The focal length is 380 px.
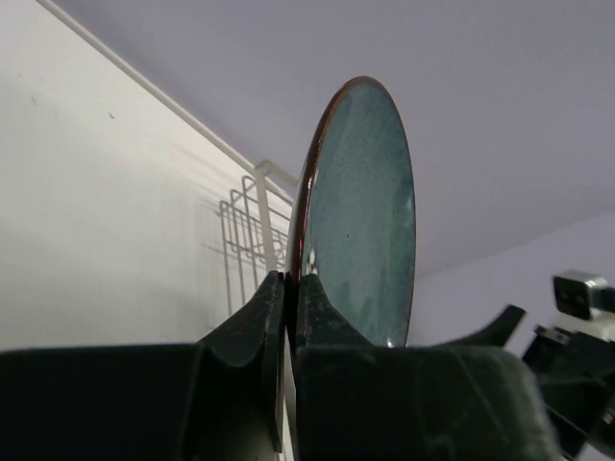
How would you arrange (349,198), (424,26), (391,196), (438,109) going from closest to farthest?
(349,198) → (391,196) → (424,26) → (438,109)

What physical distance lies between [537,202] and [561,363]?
635 millimetres

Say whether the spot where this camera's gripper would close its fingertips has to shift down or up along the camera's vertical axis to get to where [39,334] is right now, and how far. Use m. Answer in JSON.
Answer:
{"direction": "down", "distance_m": 0.059}

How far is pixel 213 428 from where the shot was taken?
1.68 inches

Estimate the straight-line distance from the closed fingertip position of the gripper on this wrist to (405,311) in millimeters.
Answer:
146

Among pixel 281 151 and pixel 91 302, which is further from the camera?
pixel 281 151

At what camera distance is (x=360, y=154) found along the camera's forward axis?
208mm

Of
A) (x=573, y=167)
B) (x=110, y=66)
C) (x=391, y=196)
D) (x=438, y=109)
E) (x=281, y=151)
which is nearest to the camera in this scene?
(x=391, y=196)

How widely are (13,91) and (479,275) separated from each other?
1.028m

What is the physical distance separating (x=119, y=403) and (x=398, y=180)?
0.772ft

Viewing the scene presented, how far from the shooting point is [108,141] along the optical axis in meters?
0.419

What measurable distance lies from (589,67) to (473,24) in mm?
225

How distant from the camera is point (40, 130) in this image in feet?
1.166

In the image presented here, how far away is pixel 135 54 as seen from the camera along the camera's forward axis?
1.672 ft

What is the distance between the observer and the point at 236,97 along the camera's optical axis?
1.896ft

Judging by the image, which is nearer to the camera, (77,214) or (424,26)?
(77,214)

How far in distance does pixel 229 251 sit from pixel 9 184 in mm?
261

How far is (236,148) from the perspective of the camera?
0.661 metres

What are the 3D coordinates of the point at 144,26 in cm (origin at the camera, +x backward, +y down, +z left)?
(-48.2, -27.2, 21.5)

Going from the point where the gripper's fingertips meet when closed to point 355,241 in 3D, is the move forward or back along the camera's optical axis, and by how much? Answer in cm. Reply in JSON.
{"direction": "forward", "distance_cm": 6.2}

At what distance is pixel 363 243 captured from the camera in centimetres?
22.1

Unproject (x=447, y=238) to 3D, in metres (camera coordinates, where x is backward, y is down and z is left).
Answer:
(-0.953, 0.007, -0.348)

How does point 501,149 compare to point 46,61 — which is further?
point 501,149

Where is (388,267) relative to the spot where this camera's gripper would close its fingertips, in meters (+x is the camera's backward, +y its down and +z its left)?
(-0.101, 0.005, -0.058)

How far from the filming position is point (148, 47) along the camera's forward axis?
19.84 inches

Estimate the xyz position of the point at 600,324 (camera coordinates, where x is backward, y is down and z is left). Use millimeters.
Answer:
(-345, 82, -269)

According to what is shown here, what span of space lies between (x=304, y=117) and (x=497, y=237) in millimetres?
633
